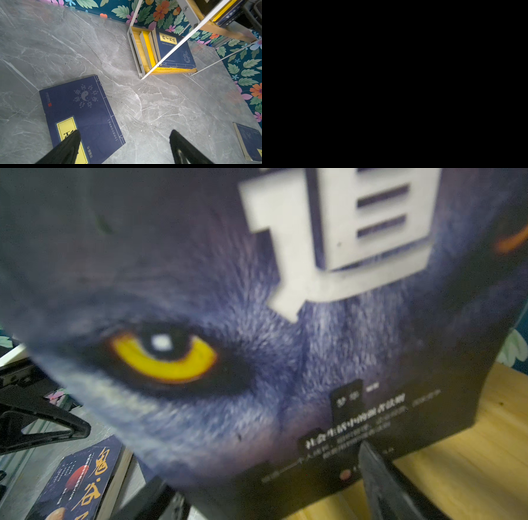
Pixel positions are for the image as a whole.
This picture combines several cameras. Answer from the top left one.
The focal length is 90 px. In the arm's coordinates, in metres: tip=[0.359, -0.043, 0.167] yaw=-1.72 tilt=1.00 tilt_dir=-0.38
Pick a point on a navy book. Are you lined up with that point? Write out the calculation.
Navy book: at (84, 113)
Going straight down, the gripper lands at: (104, 136)
Error right in the image ~ -0.049 m
Error up in the image ~ 0.044 m
Image right, in the arm's axes = (cos(yaw), sin(yaw)) = (cos(-1.72), sin(-1.72)) = (-0.149, -0.989)
Image up, in the arm's axes = (-sin(yaw), cos(yaw)) = (0.989, -0.149)
Move = error right * image right + error up * image up = -0.049 * (-0.149, -0.989) + 0.044 * (0.989, -0.149) = (0.051, 0.042) m
Target = tip + move = (0.359, -0.043) + (0.051, 0.042) = (0.410, -0.001) m
Distance to move = sqrt(0.051**2 + 0.042**2) = 0.066 m
Lined up (within 0.02 m)? 0.066 >= 0.02, so no
